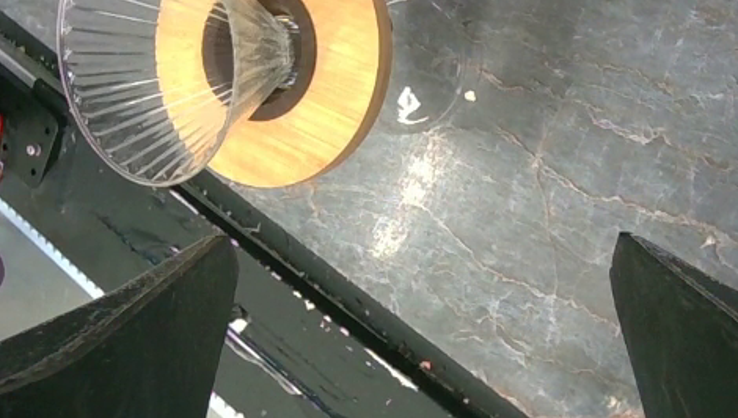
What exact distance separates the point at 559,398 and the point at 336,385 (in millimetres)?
158

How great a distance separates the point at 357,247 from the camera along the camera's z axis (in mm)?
459

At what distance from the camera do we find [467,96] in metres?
0.40

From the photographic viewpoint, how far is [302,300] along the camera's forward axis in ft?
1.60

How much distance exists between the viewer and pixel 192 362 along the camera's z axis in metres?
0.13

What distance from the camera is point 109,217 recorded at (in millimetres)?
565

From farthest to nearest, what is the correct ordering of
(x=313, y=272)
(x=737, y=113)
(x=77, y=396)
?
(x=313, y=272), (x=737, y=113), (x=77, y=396)

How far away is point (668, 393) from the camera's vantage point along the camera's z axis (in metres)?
0.11

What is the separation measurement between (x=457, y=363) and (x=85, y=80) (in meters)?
0.28

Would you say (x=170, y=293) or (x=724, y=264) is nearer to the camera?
(x=170, y=293)

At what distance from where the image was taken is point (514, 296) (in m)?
0.41

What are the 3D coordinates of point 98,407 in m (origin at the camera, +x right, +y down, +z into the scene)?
(-0.035, 0.026, 0.093)

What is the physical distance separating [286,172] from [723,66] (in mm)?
230

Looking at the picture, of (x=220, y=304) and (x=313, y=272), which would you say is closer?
(x=220, y=304)

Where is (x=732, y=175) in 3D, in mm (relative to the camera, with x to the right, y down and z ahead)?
(191, -18, 339)

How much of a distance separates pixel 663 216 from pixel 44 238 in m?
0.50

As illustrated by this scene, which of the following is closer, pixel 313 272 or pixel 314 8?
pixel 314 8

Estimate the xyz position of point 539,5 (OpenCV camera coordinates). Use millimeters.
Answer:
(98, -117, 375)

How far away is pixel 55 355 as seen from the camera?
89mm

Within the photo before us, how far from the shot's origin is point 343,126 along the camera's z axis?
0.923ft

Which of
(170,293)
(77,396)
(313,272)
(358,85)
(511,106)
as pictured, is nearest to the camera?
(77,396)

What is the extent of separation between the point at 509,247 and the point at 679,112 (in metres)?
0.12

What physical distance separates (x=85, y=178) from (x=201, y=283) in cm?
48.4
